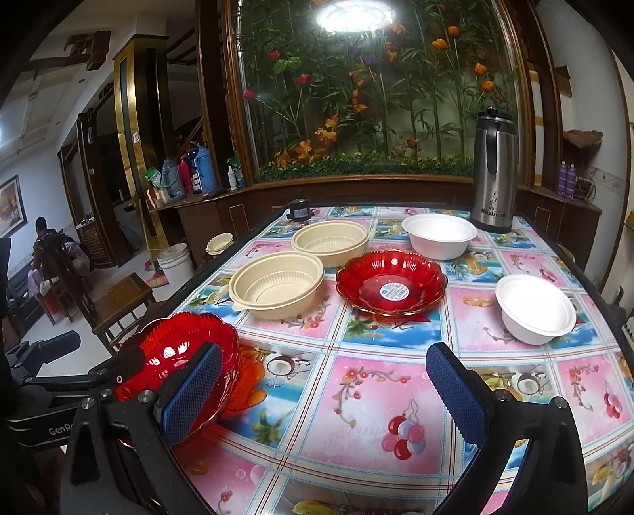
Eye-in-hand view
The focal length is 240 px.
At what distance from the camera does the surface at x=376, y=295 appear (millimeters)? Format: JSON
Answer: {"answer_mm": 355}
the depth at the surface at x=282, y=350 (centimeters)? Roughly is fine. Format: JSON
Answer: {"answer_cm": 29}
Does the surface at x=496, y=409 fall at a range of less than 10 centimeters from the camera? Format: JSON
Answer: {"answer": true}
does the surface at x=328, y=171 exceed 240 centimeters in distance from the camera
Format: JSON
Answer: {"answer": false}
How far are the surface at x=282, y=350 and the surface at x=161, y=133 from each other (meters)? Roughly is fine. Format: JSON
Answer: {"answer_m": 2.39}
